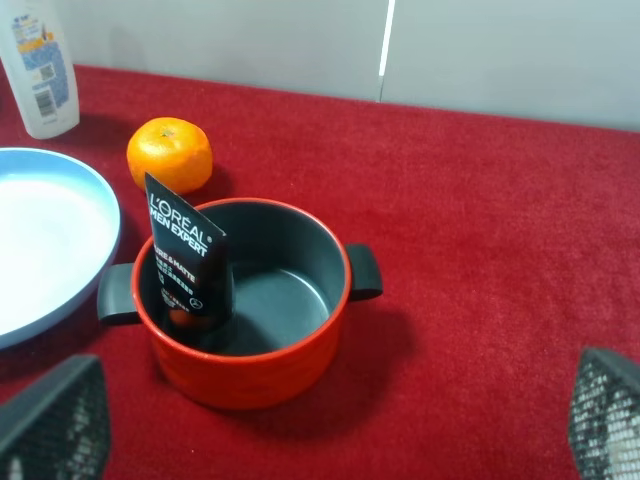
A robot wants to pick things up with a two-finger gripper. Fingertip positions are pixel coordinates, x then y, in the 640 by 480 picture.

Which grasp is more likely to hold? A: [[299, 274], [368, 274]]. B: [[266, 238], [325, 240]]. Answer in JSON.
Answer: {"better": "A", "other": "finger_hits_object"}

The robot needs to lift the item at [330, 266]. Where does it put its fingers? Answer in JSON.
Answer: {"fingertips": [[140, 203], [239, 268]]}

